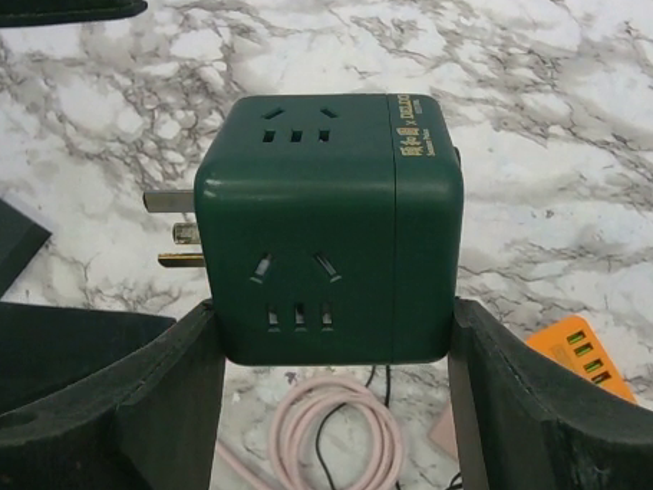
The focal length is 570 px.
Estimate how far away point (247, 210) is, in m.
0.115
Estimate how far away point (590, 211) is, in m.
0.456
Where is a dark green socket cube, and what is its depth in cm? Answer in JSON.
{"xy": [329, 197], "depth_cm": 11.4}
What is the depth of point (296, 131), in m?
0.130
